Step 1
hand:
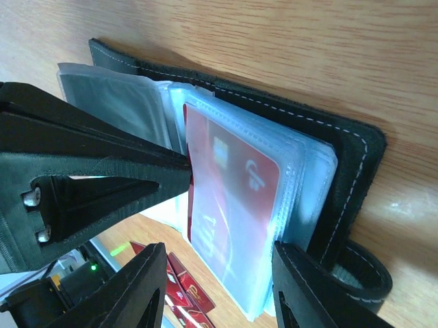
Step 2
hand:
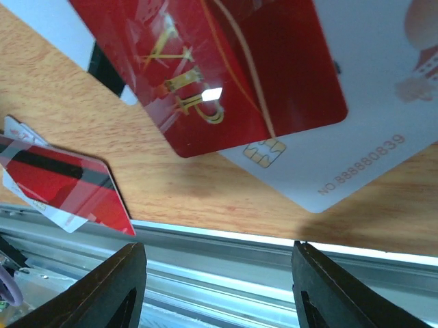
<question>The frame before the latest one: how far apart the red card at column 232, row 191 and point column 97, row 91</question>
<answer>3.2 in</answer>
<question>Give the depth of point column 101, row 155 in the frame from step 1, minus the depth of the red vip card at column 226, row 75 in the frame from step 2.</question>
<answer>1.3 in</answer>
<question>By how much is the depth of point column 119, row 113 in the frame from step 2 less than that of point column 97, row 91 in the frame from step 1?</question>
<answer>1.5 in</answer>
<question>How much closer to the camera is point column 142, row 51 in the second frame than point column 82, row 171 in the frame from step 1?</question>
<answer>1.1 in</answer>
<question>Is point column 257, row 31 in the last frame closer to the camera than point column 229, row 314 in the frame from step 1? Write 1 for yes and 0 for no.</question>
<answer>1</answer>
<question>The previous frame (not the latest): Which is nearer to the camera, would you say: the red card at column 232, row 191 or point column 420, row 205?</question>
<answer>point column 420, row 205</answer>
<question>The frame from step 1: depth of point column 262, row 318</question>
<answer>6.2 in</answer>
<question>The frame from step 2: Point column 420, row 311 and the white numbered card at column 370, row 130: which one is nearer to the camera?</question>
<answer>the white numbered card at column 370, row 130</answer>
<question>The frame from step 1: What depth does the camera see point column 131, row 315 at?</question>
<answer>2.6 in</answer>
